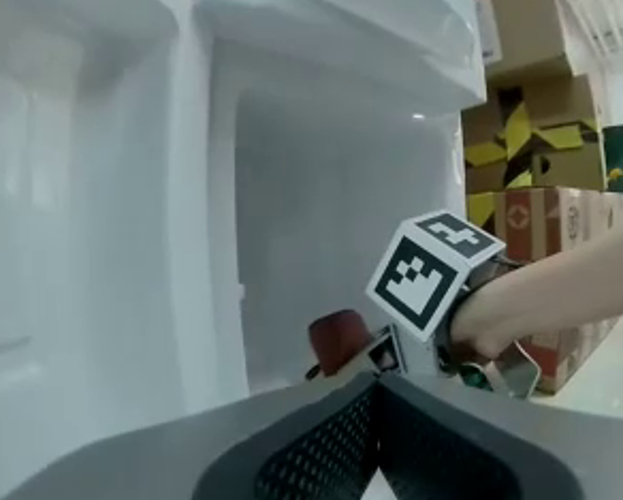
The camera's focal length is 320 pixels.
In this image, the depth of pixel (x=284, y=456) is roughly 70 mm.
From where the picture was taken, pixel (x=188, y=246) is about 183 mm away.
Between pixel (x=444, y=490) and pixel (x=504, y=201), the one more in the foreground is pixel (x=444, y=490).
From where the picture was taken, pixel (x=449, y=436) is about 69 mm away.
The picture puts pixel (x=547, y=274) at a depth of 182 mm.
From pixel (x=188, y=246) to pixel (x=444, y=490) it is 164 mm.
